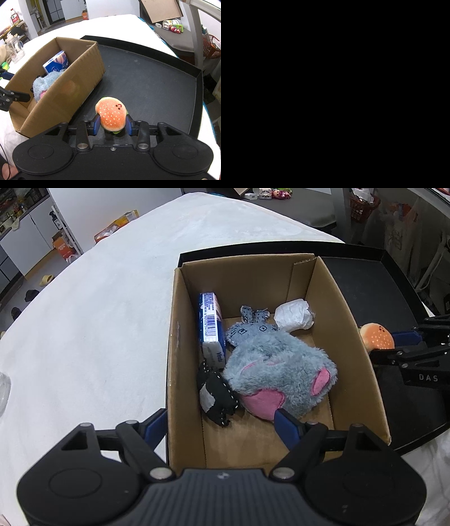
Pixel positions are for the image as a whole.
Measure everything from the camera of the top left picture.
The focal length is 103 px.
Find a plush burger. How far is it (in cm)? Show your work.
Pixel: (112, 114)
Edges: (105, 96), (119, 131)
Apparent span = sqrt((119 - 105)^2 + (131 - 96)^2) = 38 px
Real span ≈ 5.5 cm
Distance from the camera = focal length * real span / apparent span = 103 * 5.5 / 38 = 14.9 cm
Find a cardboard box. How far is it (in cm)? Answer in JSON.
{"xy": [62, 96], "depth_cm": 14.7}
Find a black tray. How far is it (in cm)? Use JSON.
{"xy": [152, 83], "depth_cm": 23.2}
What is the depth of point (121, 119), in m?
0.138
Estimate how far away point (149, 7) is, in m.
0.487
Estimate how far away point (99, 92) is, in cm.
23.2
